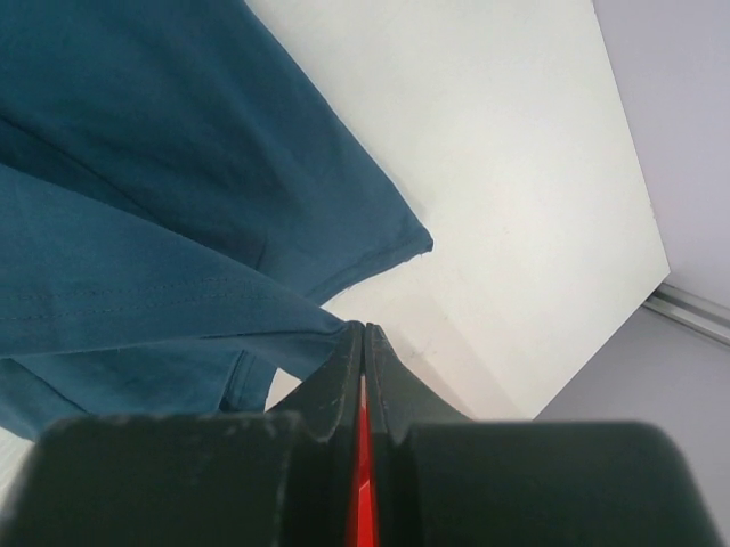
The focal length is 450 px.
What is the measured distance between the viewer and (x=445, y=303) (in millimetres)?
340

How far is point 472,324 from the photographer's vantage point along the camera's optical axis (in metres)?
0.363

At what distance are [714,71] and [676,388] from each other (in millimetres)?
302

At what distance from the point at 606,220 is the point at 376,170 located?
0.242 meters

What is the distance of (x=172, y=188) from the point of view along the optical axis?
0.225m

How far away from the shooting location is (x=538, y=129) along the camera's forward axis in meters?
0.318

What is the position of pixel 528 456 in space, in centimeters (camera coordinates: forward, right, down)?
(3.0, 1.1, 1.3)

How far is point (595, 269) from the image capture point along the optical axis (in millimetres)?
410

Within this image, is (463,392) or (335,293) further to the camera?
(463,392)

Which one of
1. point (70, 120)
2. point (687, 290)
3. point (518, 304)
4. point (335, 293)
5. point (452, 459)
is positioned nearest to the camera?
point (452, 459)

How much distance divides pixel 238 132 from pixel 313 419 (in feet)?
0.635

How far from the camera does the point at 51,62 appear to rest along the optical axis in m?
0.187

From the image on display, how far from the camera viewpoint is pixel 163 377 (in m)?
0.245

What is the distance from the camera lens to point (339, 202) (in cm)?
26.6

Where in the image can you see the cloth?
(148, 274)

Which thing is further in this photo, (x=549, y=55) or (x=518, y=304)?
(x=518, y=304)

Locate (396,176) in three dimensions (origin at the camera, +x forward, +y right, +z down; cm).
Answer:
(28.0, 1.9, -6.3)

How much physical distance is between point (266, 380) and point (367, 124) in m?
0.170
